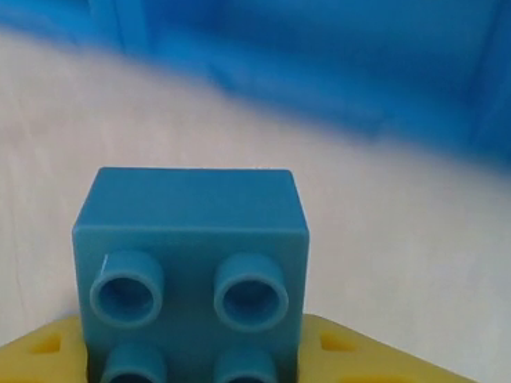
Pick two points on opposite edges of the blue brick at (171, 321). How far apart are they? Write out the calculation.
Real span: about 3.0 cm
Edge pixels: (82, 321), (300, 321)
Apparent span = 300 - 82 = 218 px
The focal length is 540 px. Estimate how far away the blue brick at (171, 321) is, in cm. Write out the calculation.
Depth = focal length * real span / apparent span = 540 * 3.0 / 218 = 7.4 cm
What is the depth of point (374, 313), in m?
0.24
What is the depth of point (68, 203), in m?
0.29
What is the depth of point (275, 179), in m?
0.08
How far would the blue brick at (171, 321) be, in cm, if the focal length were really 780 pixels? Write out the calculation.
Depth = focal length * real span / apparent span = 780 * 3.0 / 218 = 10.7 cm
